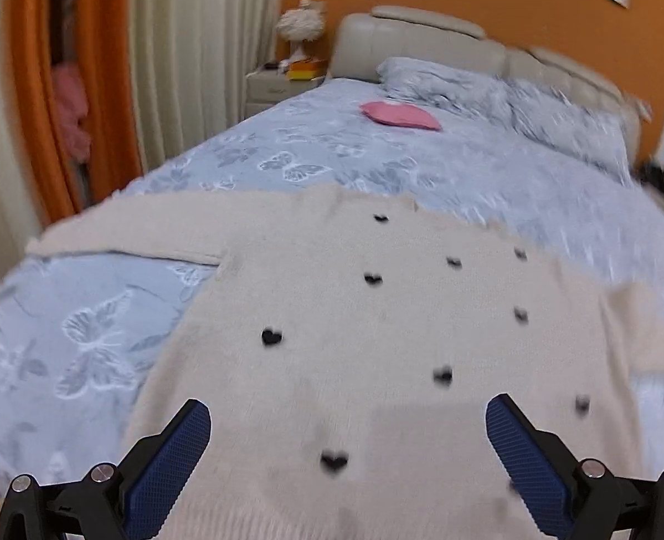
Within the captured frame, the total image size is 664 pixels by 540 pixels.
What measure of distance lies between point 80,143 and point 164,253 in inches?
37.89

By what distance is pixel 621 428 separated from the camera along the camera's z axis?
231 millimetres

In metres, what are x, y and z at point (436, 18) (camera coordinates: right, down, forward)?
(0.542, -1.392, 1.430)

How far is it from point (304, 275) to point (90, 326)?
0.809ft

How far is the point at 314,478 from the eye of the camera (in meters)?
0.209

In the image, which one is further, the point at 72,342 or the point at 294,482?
the point at 72,342

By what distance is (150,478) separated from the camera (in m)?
0.065

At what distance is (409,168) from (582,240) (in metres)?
0.397

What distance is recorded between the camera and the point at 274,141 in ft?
2.399

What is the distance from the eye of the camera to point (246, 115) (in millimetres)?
1906

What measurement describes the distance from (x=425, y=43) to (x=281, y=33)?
873 mm

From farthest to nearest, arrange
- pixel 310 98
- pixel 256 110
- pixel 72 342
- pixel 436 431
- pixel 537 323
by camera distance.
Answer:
1. pixel 256 110
2. pixel 310 98
3. pixel 537 323
4. pixel 72 342
5. pixel 436 431

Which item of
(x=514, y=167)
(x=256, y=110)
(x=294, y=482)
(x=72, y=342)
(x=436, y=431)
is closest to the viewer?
(x=294, y=482)

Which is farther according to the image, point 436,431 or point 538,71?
point 538,71

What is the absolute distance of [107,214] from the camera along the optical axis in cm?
45.7

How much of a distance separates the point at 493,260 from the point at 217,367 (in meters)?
0.377

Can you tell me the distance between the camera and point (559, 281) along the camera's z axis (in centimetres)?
42.2

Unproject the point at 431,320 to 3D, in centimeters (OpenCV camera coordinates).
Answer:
(10.2, 5.1, 33.6)

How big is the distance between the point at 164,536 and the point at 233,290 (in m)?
0.240

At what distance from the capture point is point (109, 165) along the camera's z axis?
1084 millimetres

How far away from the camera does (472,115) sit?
1.267 metres

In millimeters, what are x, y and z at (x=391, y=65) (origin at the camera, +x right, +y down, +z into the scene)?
(280, -1025, 1461)

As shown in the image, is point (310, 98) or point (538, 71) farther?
point (538, 71)
